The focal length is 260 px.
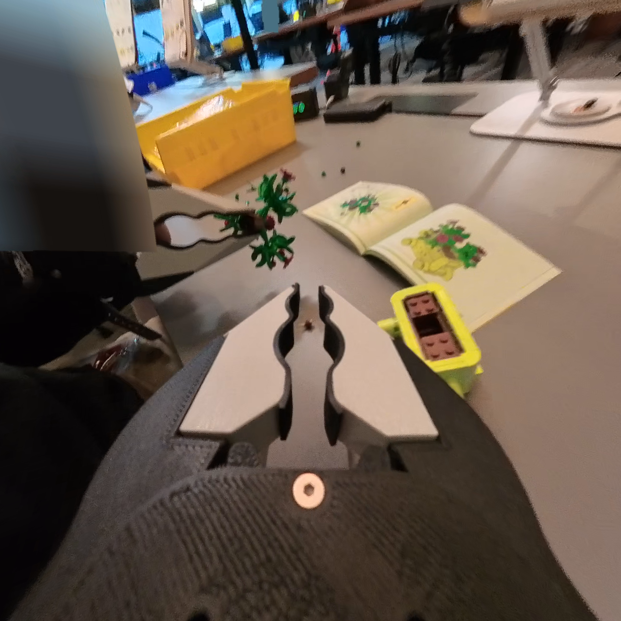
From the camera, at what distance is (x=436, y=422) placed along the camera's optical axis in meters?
0.067

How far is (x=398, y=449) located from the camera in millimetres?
61

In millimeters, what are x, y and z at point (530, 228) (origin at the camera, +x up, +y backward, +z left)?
(79, -252, -212)

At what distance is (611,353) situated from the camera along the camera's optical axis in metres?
0.167

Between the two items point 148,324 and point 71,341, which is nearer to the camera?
point 71,341

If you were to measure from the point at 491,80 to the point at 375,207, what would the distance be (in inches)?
120.55

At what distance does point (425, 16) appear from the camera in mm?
1465

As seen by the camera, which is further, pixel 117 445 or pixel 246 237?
pixel 246 237

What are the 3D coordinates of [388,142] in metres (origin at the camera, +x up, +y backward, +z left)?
(0.295, -0.459, -0.138)

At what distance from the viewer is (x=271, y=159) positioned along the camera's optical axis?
1.757ft

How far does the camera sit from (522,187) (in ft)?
0.967

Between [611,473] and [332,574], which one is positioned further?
[611,473]

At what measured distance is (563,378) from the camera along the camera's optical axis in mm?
164

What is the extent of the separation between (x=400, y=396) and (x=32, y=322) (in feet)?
1.025

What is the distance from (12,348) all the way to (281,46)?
314.9 cm

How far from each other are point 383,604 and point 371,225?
0.954ft

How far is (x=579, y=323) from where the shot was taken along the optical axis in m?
0.183

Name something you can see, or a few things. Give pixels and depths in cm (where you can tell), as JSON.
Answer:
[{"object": "plant", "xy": [274, 201], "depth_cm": 22.3}, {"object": "lime-green lego cart", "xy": [433, 331]}, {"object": "yellow bin", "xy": [218, 137], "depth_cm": 47.7}, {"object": "open instruction booklet", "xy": [437, 248], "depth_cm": 23.6}]
